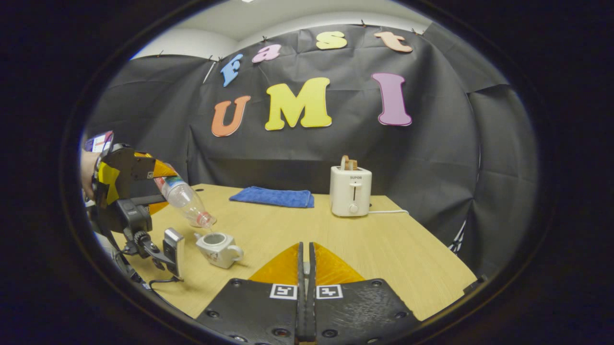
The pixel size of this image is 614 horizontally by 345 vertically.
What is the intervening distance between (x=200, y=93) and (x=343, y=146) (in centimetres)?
145.6

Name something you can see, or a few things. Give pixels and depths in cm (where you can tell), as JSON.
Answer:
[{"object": "teapot", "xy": [218, 248], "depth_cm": 21.3}, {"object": "white toaster", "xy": [350, 191], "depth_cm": 48.0}, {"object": "bottle", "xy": [186, 201]}, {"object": "folded blue cloth", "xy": [272, 197], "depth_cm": 67.5}, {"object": "wooden table", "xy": [383, 254], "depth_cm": 28.0}]

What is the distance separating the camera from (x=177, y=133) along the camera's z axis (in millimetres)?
953

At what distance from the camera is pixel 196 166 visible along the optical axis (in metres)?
1.09

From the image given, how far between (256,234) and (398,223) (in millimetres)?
423

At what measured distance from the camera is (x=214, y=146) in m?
0.98

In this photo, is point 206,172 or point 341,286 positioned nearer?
point 341,286

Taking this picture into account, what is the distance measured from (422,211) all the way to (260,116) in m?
1.07

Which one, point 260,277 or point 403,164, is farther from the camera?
point 403,164

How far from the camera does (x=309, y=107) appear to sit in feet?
2.28

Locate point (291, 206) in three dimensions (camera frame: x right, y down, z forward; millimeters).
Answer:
(-49, 80, 601)

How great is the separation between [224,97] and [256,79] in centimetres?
31.8

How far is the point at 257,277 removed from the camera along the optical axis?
80mm

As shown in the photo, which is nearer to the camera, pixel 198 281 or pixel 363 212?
pixel 198 281

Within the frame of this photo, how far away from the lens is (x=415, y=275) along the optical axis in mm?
189

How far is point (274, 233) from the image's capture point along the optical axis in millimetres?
397

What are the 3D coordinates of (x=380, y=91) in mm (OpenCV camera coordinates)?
(346, -501, 538)

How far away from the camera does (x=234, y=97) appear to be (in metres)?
0.88
